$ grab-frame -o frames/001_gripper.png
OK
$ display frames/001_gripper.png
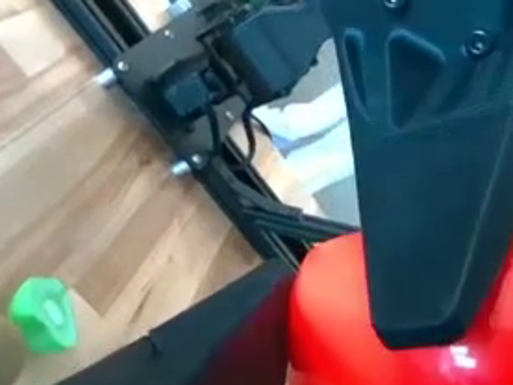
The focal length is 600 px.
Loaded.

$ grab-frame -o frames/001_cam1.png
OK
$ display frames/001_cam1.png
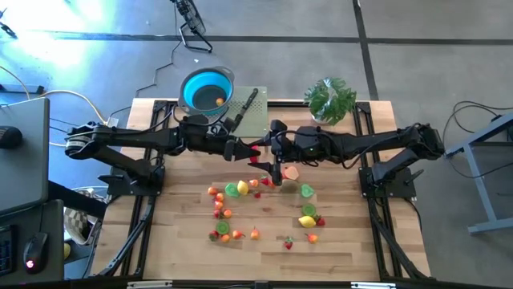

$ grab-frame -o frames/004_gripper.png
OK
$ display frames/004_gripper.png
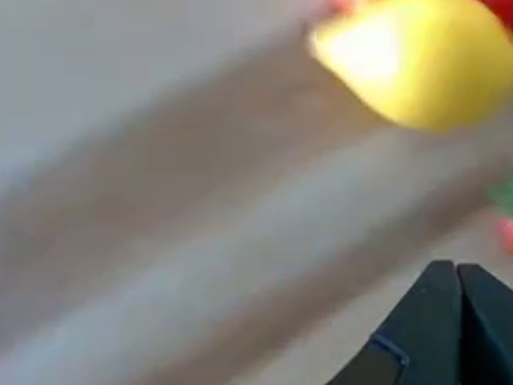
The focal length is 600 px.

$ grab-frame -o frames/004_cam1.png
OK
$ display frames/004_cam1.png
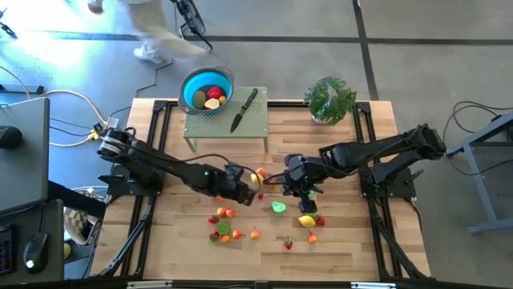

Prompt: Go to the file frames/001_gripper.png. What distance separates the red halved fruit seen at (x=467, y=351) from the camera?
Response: Somewhere near 7.7 cm.

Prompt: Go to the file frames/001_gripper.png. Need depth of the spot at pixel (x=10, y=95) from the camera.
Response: 50.7 cm.

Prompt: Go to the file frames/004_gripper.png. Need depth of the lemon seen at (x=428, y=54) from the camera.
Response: 16.4 cm from the camera.

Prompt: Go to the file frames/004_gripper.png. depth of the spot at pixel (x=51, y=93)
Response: Maybe 19.8 cm.

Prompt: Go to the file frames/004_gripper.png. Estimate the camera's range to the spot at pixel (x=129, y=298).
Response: Close to 19.0 cm.

